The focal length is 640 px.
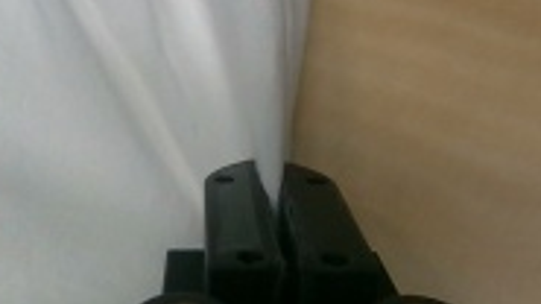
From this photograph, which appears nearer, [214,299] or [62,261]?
[214,299]

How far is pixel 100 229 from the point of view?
0.375ft

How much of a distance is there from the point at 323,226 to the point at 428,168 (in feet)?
0.190

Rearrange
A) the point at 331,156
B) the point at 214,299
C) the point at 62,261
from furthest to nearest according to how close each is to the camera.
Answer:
the point at 331,156, the point at 62,261, the point at 214,299

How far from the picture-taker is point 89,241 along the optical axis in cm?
11.4

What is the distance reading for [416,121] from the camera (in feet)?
0.462

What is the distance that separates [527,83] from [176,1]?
0.247 ft

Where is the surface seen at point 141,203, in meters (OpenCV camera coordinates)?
(-0.024, 0.010, 0.116)

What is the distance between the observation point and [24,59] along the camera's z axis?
137 millimetres

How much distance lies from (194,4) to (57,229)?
0.176ft

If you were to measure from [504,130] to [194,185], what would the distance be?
2.60 inches

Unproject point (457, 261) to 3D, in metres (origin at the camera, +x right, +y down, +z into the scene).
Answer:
(0.037, 0.022, 0.129)

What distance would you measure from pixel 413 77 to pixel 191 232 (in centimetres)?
6.4

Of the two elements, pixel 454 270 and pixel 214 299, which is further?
pixel 454 270

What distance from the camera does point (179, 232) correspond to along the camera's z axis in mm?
112

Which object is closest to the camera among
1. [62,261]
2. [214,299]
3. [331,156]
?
[214,299]

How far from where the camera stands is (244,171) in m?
0.101

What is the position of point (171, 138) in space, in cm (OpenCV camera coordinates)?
(-1.9, -0.2, 12.1)

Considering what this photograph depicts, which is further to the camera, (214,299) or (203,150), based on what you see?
(203,150)

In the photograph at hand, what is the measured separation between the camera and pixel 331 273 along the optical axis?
75mm

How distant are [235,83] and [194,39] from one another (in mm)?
15

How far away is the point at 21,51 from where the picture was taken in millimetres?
138

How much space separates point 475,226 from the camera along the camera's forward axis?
0.131 meters
